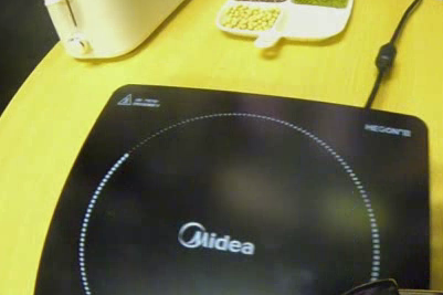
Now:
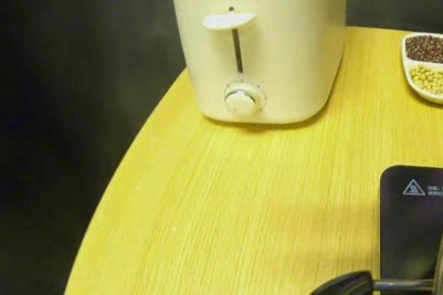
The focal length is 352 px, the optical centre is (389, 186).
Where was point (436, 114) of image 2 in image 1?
[230, 44]
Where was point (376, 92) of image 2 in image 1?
[194, 29]
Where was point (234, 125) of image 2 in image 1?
[85, 61]
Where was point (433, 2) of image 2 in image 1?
out of view
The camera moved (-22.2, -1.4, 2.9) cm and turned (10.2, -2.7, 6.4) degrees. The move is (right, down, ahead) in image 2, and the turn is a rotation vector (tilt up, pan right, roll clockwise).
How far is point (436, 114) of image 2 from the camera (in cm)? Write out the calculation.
Match in image 1: (230, 44)
Lens distortion: too large to triangulate
Depth by eye ≈ 33.7 cm
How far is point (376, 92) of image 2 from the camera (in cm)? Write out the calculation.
Match in image 1: (194, 29)
Lens distortion: too large to triangulate
Depth by eye ≈ 34.4 cm
